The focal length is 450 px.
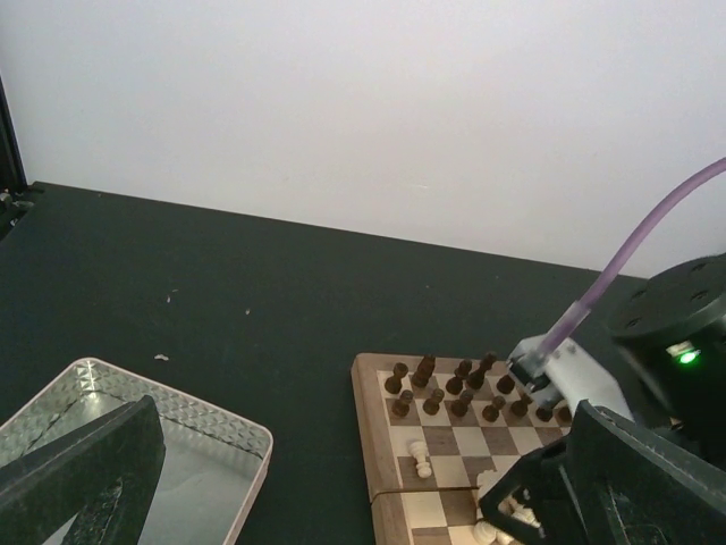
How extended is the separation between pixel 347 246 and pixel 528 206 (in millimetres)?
305

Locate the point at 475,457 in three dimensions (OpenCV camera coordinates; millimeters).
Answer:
(100, 163, 399)

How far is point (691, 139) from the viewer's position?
0.663 m

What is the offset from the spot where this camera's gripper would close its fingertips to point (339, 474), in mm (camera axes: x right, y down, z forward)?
(-22, 138, 287)

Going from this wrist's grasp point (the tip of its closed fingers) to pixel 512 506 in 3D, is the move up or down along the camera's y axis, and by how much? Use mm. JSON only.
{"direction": "down", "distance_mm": 121}

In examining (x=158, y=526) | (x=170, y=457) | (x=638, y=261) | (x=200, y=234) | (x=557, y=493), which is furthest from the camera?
(x=638, y=261)

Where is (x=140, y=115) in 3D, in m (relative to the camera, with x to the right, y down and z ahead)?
(-0.292, -0.208, 0.572)

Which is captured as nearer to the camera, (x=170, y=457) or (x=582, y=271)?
(x=170, y=457)

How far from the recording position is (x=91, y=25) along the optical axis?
0.503m

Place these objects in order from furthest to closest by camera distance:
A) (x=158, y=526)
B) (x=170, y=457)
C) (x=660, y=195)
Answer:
(x=660, y=195)
(x=170, y=457)
(x=158, y=526)

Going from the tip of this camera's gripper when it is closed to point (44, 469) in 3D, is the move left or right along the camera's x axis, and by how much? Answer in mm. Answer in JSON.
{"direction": "left", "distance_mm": 46}

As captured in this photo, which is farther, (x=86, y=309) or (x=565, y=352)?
(x=86, y=309)

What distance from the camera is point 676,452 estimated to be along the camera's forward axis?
69 mm

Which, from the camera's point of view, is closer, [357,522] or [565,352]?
[565,352]

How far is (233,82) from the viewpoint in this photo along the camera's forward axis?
21.89 inches

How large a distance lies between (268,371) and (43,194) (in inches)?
15.60

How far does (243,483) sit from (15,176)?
52.7cm

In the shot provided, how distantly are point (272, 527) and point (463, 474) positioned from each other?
16.4 centimetres

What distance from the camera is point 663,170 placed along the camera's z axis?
2.285ft

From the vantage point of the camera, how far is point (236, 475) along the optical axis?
1.172 feet

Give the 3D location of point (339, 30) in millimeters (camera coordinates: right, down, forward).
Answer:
(-30, -294, 529)

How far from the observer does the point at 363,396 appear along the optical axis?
0.423 metres

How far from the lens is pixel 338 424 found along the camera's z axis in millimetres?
420

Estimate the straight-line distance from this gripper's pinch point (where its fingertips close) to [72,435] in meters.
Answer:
0.055

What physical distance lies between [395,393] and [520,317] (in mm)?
271

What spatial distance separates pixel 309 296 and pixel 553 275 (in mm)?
421

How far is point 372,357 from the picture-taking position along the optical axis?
46.1 centimetres
